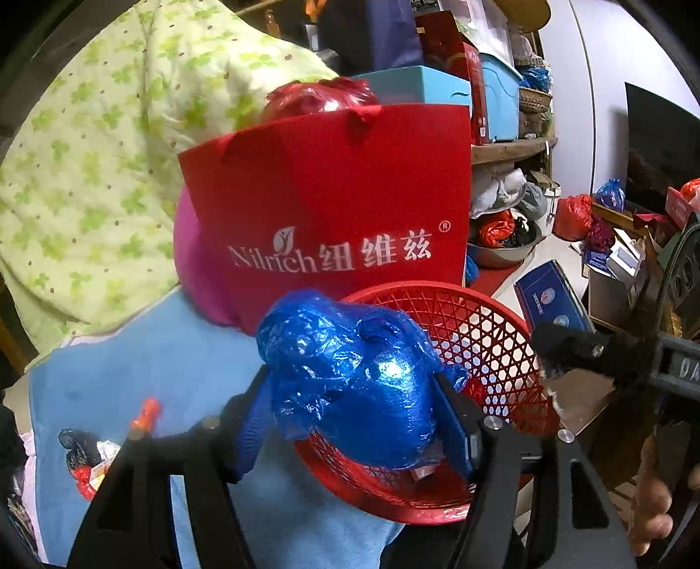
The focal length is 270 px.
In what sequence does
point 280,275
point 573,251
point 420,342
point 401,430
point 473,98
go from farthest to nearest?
1. point 573,251
2. point 473,98
3. point 280,275
4. point 420,342
5. point 401,430

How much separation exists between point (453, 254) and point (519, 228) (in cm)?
107.5

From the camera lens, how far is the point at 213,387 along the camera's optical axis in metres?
0.369

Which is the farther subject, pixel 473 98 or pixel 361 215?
pixel 473 98

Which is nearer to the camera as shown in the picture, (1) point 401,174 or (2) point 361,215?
(1) point 401,174

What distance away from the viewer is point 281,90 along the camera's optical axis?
35.7 centimetres

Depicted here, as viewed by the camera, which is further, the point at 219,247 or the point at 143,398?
the point at 143,398

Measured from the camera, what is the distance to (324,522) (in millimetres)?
207

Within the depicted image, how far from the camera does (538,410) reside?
17.7 centimetres

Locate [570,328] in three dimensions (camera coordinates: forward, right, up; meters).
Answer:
(0.100, 0.112, -0.015)

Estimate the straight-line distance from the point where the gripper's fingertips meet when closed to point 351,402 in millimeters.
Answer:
41

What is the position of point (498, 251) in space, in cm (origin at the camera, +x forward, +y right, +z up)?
(107.2, 68.0, 21.7)

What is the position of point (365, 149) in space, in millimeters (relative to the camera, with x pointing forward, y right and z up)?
(208, 14, 130)

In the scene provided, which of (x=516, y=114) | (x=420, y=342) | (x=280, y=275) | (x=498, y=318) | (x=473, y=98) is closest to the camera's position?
(x=420, y=342)

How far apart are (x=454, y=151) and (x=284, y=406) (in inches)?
9.90

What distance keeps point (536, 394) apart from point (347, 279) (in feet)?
0.772

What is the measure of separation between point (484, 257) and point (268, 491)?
120.7cm

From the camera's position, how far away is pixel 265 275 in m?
0.327

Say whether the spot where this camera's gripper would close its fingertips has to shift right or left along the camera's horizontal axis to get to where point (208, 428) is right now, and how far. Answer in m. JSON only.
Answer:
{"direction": "left", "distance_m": 0.044}

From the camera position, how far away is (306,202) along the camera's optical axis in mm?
239

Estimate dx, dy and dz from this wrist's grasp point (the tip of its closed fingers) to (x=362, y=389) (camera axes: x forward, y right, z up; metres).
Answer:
(-0.041, 0.005, 0.003)

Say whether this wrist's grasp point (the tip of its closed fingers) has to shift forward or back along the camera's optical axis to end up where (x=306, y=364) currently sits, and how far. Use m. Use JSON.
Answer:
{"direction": "back", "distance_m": 0.037}

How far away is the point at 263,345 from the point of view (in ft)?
0.351

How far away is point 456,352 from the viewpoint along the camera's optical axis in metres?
0.305

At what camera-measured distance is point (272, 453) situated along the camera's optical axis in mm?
277

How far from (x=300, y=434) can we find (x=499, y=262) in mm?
1281

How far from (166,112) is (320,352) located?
83.8 cm
